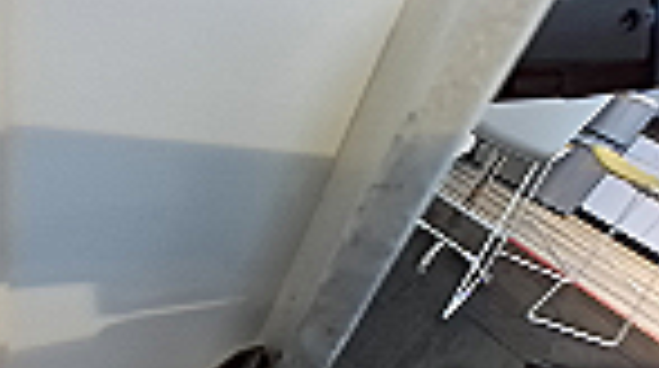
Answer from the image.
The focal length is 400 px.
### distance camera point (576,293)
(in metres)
2.29 m

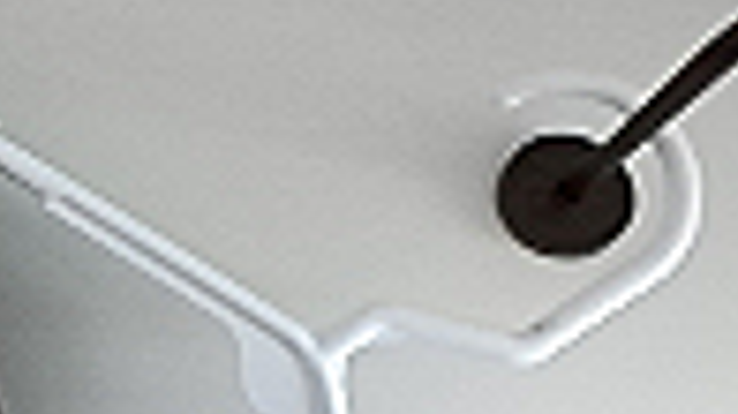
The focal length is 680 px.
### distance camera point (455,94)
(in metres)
0.24 m

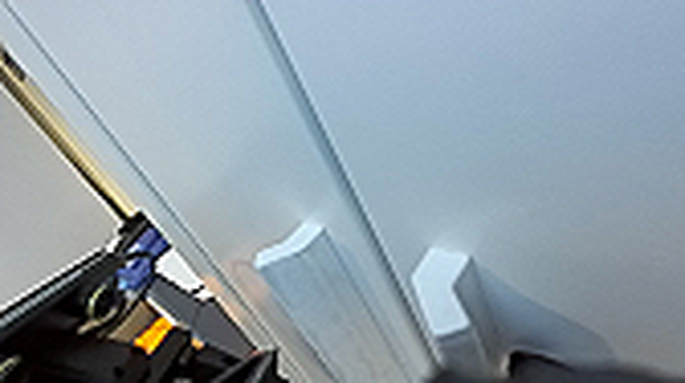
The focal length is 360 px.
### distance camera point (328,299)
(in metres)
0.17 m

